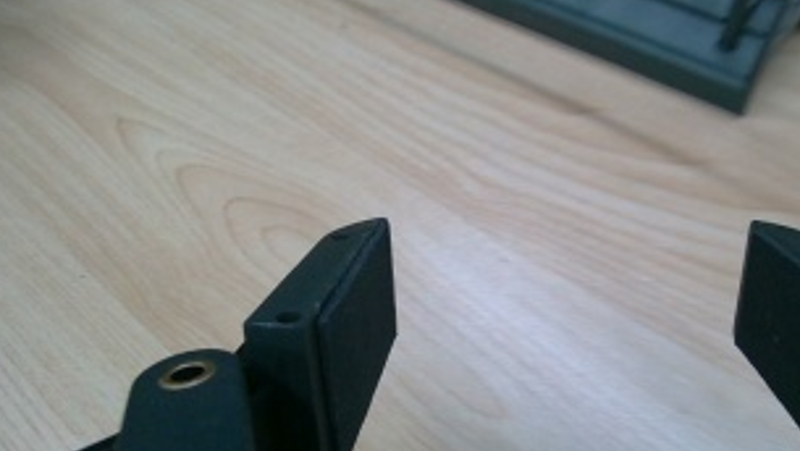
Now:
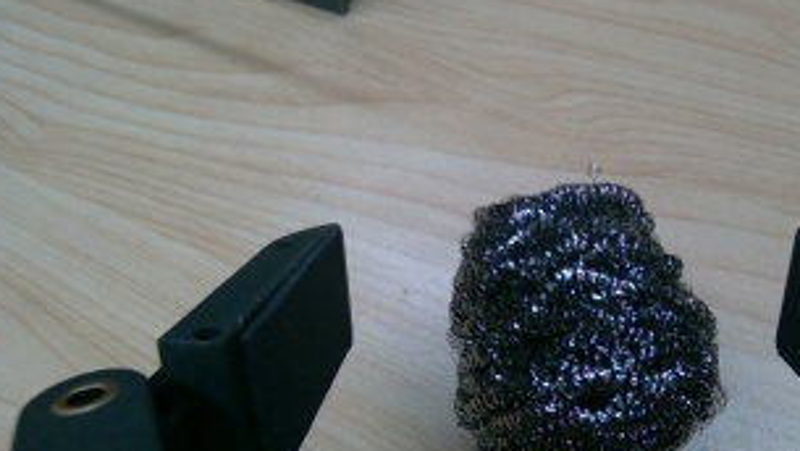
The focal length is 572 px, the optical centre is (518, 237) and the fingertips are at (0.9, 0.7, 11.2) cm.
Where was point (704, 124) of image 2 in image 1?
out of view
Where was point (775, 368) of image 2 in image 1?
out of view
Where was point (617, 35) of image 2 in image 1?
out of view
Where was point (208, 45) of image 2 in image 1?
[618, 128]
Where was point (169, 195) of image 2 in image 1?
[628, 279]
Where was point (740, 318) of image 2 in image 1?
out of view
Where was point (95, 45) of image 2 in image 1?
[509, 112]
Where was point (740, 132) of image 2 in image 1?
out of view
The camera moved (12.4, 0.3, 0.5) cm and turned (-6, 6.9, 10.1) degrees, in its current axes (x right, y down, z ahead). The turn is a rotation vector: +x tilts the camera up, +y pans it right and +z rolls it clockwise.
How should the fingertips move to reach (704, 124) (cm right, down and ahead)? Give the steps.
Match in image 1: out of view, so can't triangulate
Depth ≈ 19.8 cm
Right of the camera = (x - centre x) × depth / focal length = (704 - 518) × 19.8 / 572 = 6.4 cm
Down from the camera = (y - centre y) × depth / focal length = (124 - 237) × 19.8 / 572 = -3.9 cm
From the fingertips = (right, down, depth) - fingertips = (6.4, -3.9, 19.8) - (0.9, 0.7, 11.2) = (5.5, -4.6, 8.6) cm
Between the fingers? no
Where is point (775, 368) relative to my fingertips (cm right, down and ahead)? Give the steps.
Match in image 1: out of view, so can't triangulate
Depth ≈ 14.9 cm
Right of the camera = (x - centre x) × depth / focal length = (775 - 518) × 14.9 / 572 = 6.7 cm
Down from the camera = (y - centre y) × depth / focal length = (368 - 237) × 14.9 / 572 = 3.4 cm
From the fingertips = (right, down, depth) - fingertips = (6.7, 3.4, 14.9) - (0.9, 0.7, 11.2) = (5.8, 2.7, 3.7) cm
Between the fingers? no
